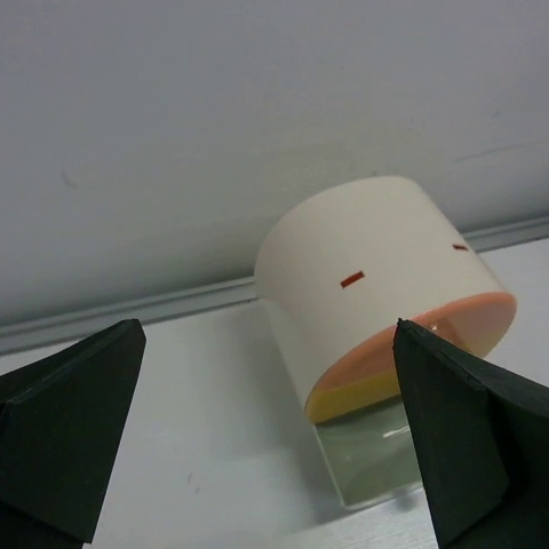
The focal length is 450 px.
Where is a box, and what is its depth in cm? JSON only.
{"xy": [372, 269], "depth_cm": 39.6}
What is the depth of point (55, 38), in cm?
39.1
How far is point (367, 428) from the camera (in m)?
0.517
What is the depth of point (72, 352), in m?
0.111
